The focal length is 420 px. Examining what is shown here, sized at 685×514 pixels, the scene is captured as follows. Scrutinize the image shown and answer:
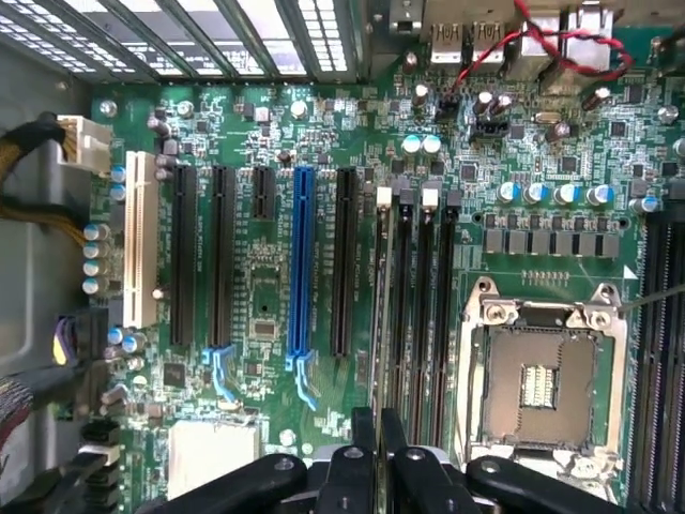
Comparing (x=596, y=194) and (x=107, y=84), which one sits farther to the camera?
(x=107, y=84)

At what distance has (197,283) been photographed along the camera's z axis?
21.6 centimetres

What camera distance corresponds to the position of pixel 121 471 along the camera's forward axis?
225 millimetres

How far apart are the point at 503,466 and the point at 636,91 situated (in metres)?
0.19

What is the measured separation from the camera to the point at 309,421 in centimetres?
21.4

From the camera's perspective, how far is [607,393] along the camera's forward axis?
199 mm

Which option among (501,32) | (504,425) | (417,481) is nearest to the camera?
(417,481)

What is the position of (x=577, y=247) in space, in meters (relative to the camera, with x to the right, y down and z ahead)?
(0.109, -0.007, 0.193)

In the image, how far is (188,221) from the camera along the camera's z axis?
8.30 inches

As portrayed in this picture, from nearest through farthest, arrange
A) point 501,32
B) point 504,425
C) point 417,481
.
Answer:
1. point 417,481
2. point 501,32
3. point 504,425

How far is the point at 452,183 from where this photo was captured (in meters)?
0.20

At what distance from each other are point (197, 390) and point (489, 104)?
204 mm

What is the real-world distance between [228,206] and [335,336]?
83 mm

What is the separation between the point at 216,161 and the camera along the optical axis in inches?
8.42

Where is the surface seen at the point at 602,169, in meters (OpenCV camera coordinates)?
(0.122, -0.043, 0.195)

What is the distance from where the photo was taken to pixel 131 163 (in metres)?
0.20

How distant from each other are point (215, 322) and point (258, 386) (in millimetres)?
40

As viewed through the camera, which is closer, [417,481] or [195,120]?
[417,481]

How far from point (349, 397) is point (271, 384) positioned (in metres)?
0.04

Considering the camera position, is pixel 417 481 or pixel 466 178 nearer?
pixel 417 481

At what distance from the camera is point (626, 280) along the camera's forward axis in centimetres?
19.6

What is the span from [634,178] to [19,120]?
282 millimetres

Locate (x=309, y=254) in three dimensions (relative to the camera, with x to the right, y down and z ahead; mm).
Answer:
(-15, -4, 206)
